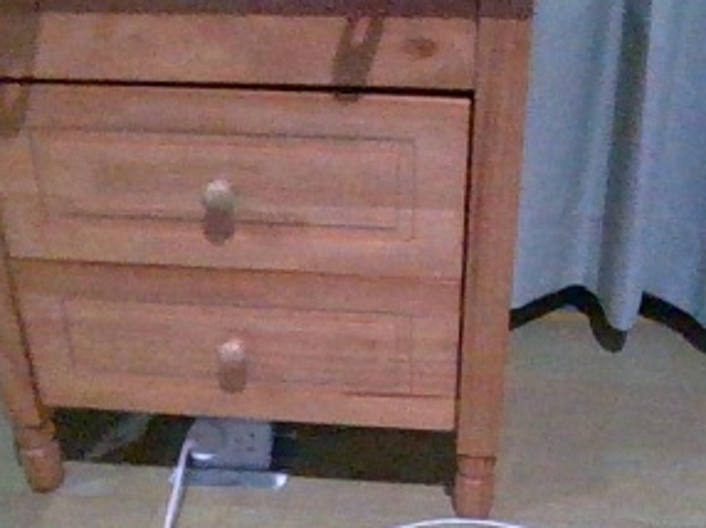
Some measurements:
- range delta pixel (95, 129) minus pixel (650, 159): -26.6 cm
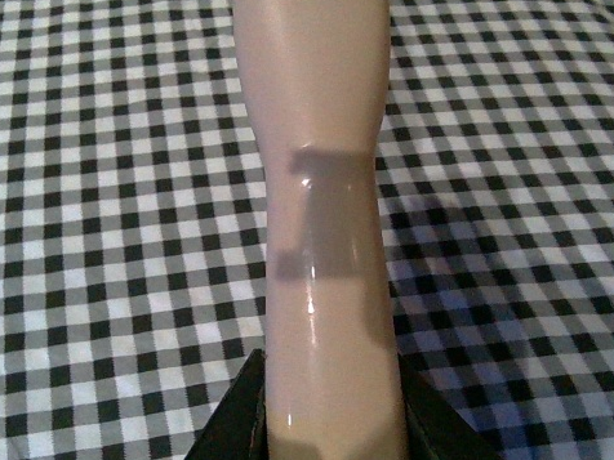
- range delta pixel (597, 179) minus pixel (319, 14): 18.3 cm
